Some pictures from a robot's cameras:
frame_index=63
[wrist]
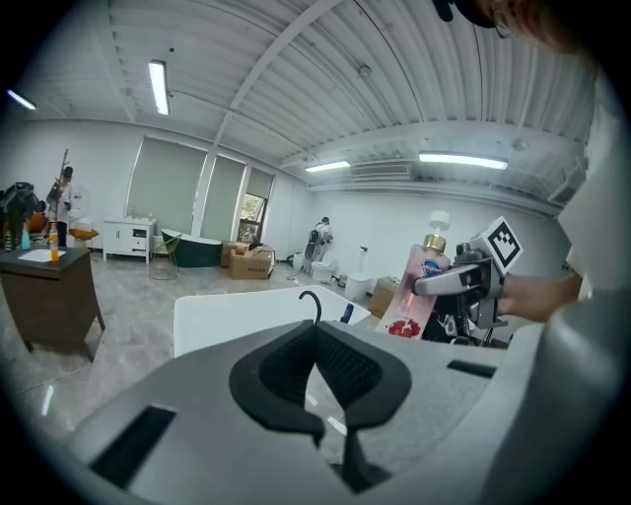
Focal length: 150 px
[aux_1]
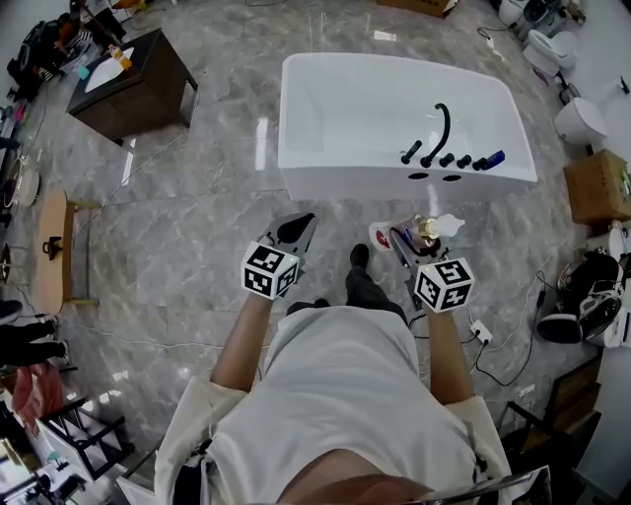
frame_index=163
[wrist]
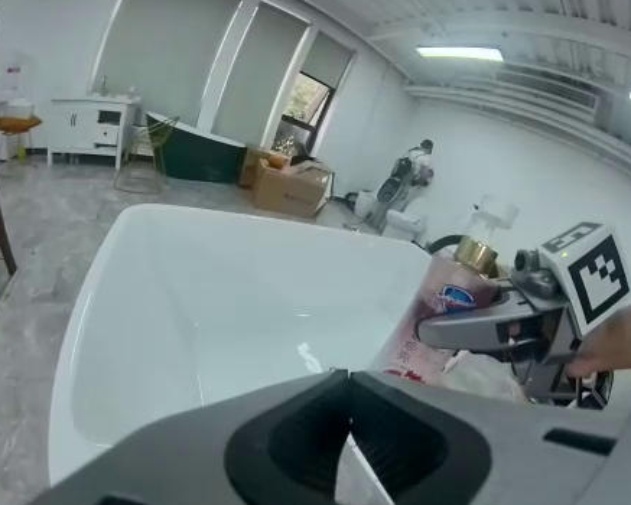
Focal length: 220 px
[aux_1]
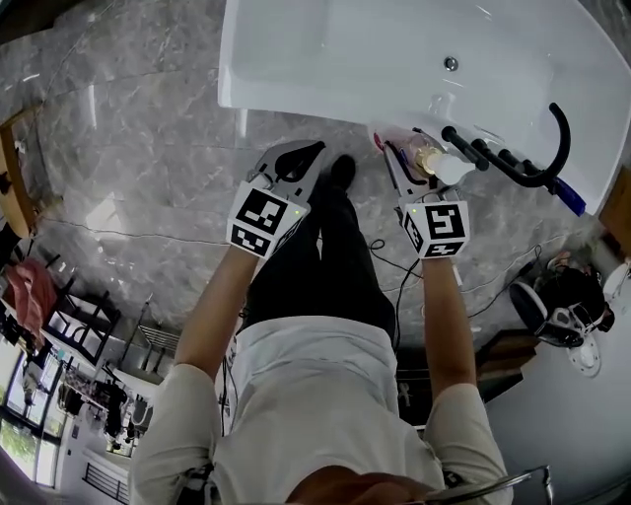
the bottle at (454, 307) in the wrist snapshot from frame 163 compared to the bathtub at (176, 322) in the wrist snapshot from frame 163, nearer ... the bottle
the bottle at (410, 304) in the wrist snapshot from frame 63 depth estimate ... 0.19m
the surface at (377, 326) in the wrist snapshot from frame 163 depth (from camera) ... 1.23m
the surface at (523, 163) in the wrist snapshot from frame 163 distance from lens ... 2.14m
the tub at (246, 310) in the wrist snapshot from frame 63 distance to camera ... 1.20m
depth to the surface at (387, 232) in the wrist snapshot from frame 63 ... 3.38m
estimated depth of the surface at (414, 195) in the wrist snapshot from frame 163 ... 3.58m
